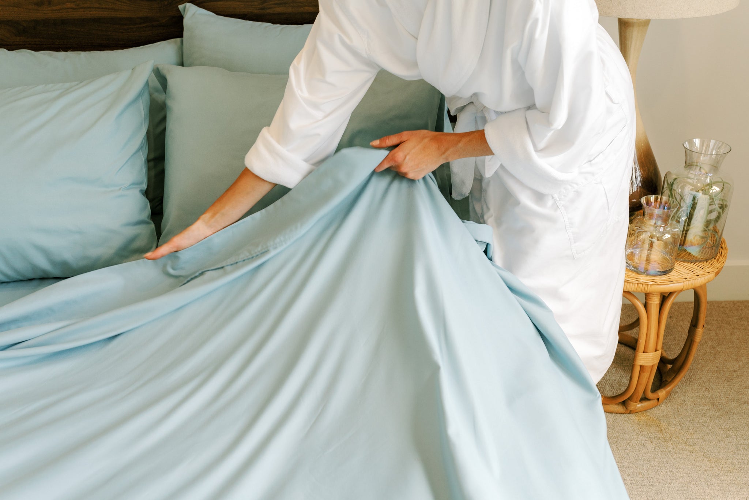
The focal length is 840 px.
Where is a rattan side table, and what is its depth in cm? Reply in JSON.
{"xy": [657, 327], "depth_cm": 182.8}
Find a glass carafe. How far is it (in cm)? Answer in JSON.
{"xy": [699, 198], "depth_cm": 178.6}
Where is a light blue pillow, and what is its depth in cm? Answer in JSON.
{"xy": [237, 125], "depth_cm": 174.5}
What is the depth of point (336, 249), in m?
1.473
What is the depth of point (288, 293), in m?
1.444
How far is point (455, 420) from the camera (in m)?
1.198
